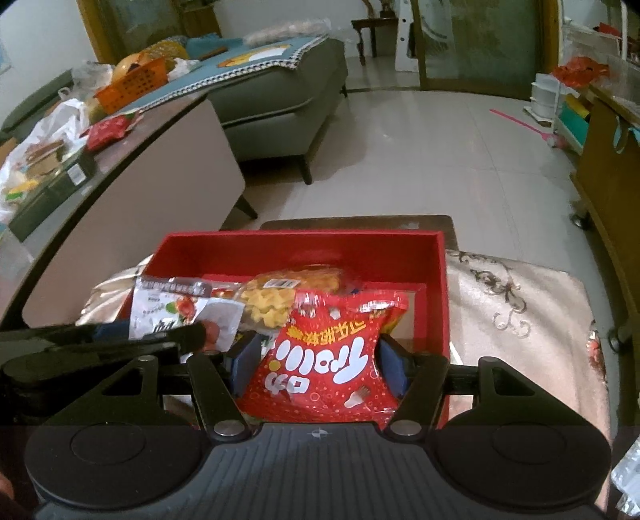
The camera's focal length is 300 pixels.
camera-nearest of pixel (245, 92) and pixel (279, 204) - Pixel (245, 92).
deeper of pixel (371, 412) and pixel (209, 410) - Pixel (371, 412).
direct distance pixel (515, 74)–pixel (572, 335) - 163.4 cm.
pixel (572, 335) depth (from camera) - 20.0 cm.
